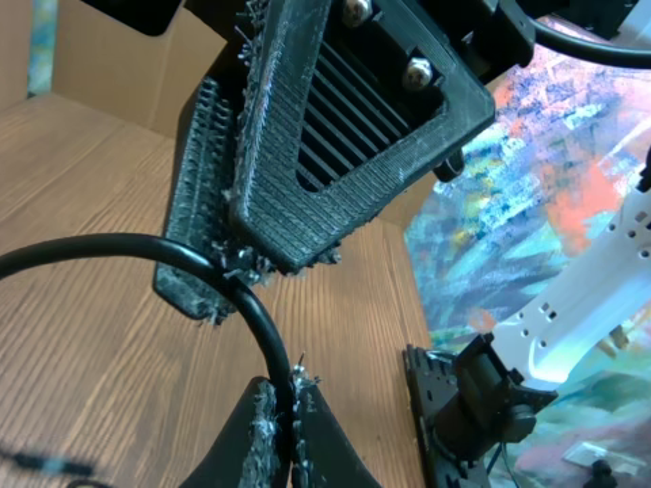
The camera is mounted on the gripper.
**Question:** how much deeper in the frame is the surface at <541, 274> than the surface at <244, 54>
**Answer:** Depth difference is 95 centimeters.

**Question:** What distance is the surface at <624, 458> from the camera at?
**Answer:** Estimated at 144 centimeters.

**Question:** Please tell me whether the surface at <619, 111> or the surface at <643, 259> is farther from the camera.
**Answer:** The more distant is the surface at <619, 111>.

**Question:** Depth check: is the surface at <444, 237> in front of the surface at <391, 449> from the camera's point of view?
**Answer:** No.

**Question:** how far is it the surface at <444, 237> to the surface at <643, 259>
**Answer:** Looks like 66 centimeters.

